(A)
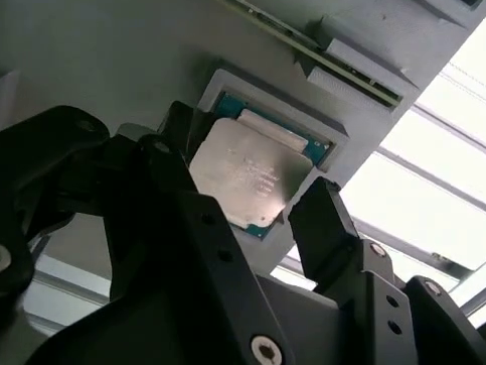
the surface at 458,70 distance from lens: 159 mm.
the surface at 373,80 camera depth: 130 mm.
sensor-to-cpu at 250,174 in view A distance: 159 mm.
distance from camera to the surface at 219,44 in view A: 146 mm.
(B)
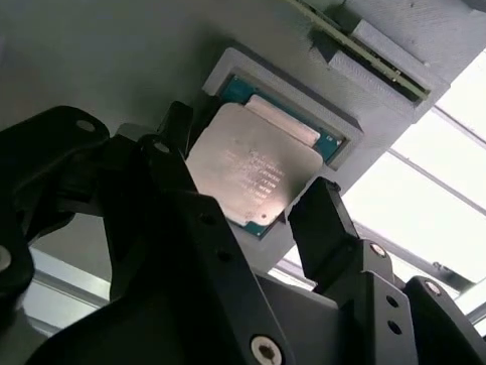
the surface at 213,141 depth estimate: 140 mm.
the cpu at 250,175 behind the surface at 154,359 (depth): 86 mm.
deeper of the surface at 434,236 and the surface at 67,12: The surface at 434,236.
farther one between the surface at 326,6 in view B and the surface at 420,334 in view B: The surface at 326,6 in view B.
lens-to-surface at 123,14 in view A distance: 140 mm.
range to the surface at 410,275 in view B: 204 mm.
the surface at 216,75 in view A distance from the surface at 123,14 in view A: 41 mm.
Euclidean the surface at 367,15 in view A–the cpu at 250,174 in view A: 71 mm.
